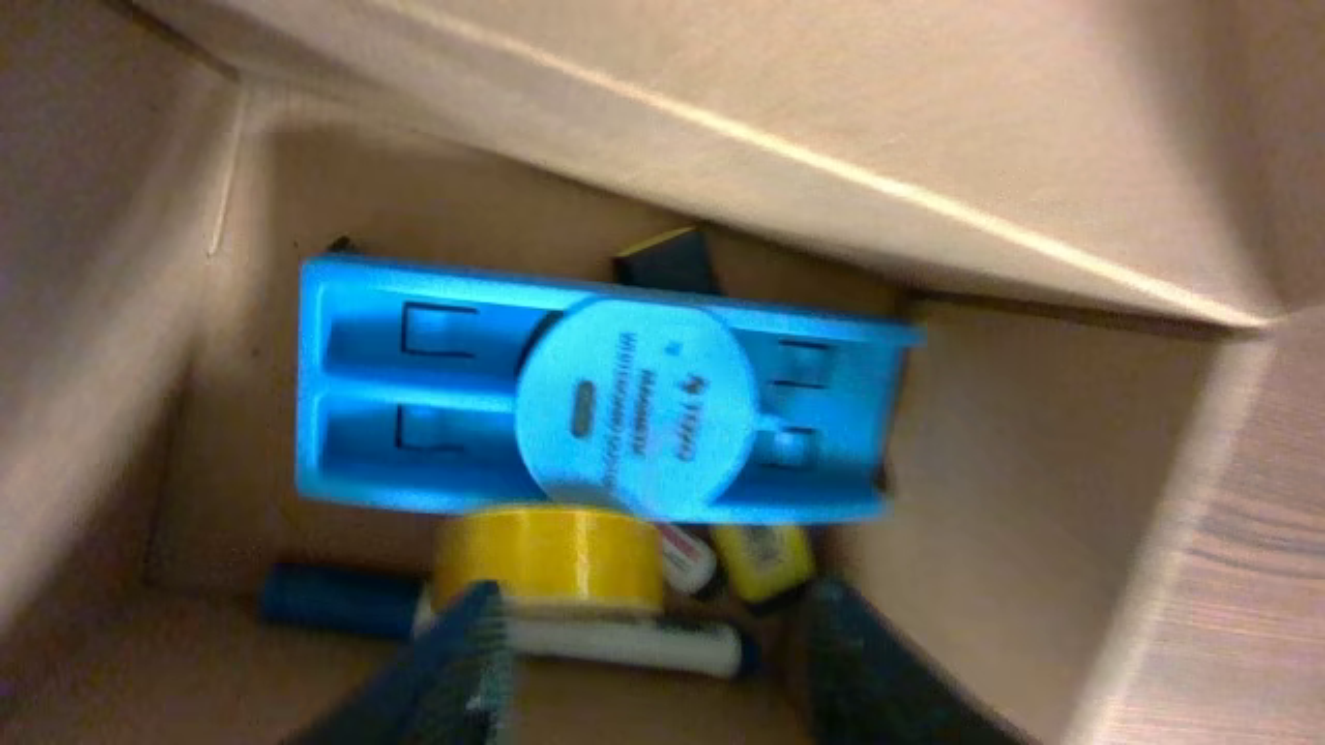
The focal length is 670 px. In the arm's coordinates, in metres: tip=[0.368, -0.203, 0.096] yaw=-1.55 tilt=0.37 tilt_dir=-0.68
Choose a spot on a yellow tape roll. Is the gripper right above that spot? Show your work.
Yellow tape roll: pixel (572, 557)
Where the gripper would land: (599, 481)
Offset right in the image ≈ -0.007 m
Offset up in the image ≈ -0.013 m
Image right, in the arm's axes = (cos(yaw), sin(yaw)) = (cos(-1.55), sin(-1.55)) = (0.021, -1.000)
Image up, in the arm's axes = (-sin(yaw), cos(yaw)) = (1.000, 0.021)
Move = offset right × image right + offset up × image up = -0.007 × (0.021, -1.000) + (-0.013) × (1.000, 0.021) = (-0.013, 0.007) m
Target = tip + move = (0.368, -0.203) + (-0.013, 0.007) = (0.355, -0.196) m
Distance to move = √((-0.013)² + 0.007²) = 0.015 m
Lined up (within 0.02 m)? 0.015 < 0.02, so yes
